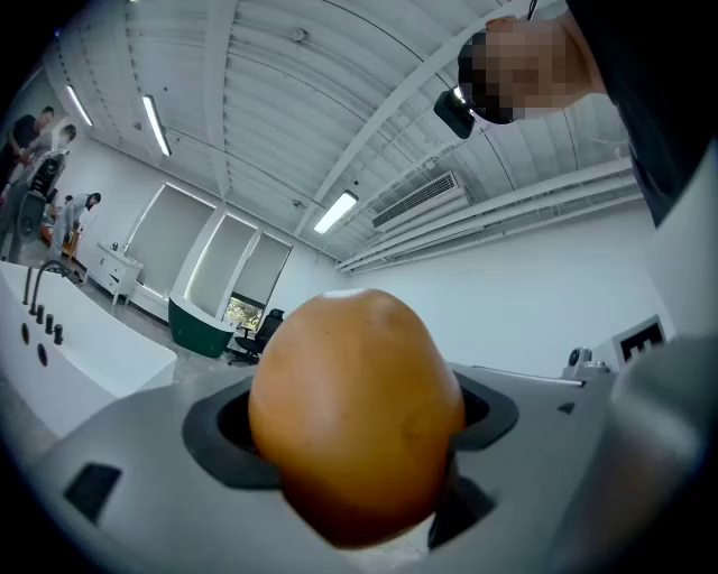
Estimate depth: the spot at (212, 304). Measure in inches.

101.3 inches

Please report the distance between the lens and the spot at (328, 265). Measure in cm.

385.8 centimeters

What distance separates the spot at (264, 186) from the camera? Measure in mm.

2329 millimeters

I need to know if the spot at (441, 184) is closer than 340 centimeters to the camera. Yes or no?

Yes

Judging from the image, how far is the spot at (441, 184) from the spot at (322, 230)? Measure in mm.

1831 millimeters

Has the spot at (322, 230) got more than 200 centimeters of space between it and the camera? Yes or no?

Yes

